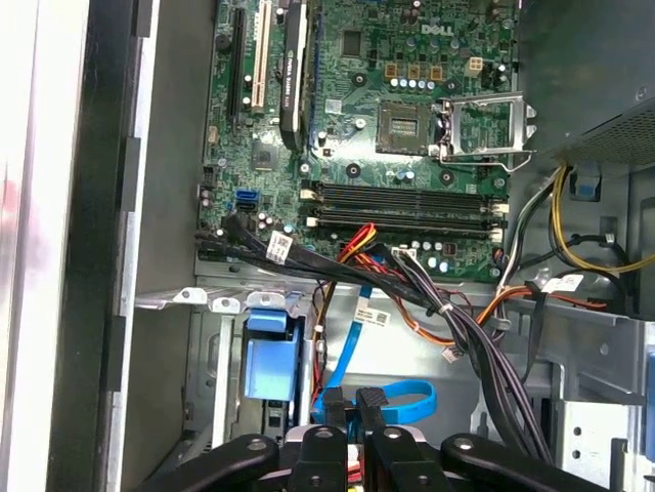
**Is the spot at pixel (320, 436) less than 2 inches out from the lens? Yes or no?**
no

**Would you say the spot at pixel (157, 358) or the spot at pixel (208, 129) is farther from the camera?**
the spot at pixel (208, 129)

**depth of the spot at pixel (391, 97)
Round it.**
13 inches

